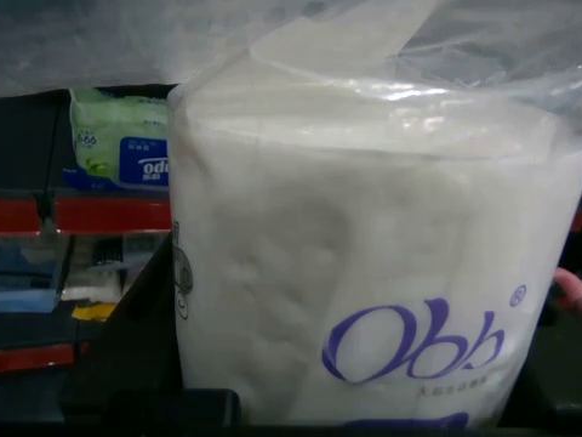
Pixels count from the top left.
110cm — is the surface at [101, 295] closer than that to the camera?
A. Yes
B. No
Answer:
A
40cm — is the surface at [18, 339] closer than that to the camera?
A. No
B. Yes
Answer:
A
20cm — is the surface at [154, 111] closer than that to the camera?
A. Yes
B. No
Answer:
B
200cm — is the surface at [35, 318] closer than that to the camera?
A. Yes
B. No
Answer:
A
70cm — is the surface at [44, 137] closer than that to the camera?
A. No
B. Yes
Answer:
B
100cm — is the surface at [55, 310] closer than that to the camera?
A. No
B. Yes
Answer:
B
